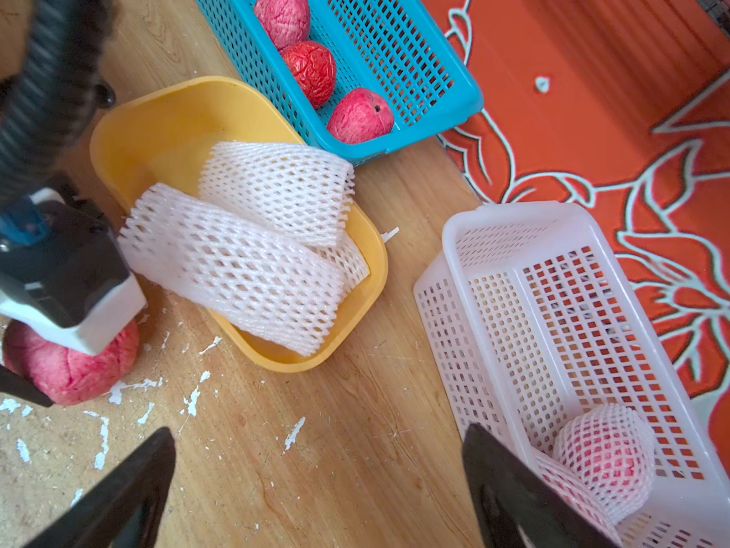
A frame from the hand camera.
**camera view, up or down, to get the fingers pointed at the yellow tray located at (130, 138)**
Up.

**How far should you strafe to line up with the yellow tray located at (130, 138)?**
6.5 inches left.

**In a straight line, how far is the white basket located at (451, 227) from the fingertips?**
Approx. 9.3 inches.

